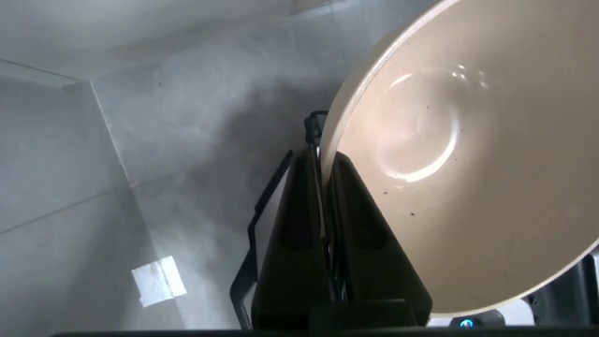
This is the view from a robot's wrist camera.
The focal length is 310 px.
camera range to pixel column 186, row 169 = 69 centimetres
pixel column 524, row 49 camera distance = 14 centimetres
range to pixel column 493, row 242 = 16 centimetres
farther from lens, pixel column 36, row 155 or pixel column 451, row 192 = pixel column 36, row 155
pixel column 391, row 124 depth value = 16 centimetres
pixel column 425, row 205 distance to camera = 17 centimetres
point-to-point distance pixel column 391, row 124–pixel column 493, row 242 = 8 centimetres
